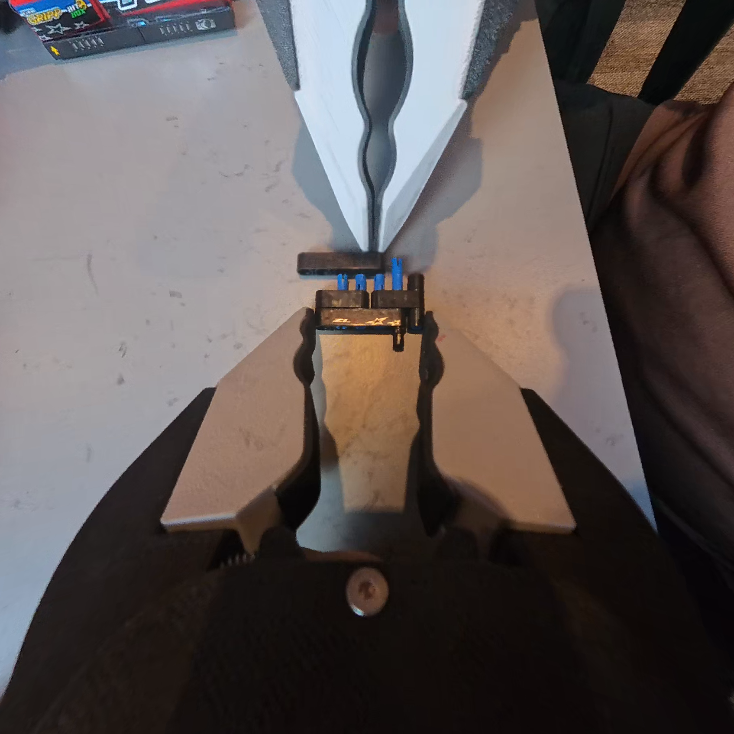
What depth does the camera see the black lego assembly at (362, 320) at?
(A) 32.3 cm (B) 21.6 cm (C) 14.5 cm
(C)
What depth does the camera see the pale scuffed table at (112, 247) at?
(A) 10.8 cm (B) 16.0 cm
(B)
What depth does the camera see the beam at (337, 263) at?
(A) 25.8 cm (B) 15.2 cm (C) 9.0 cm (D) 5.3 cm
(B)
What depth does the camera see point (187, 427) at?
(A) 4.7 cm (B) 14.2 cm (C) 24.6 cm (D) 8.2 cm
(D)
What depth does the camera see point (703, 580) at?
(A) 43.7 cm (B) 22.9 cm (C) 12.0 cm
(B)
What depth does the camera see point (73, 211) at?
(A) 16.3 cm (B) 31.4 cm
(A)
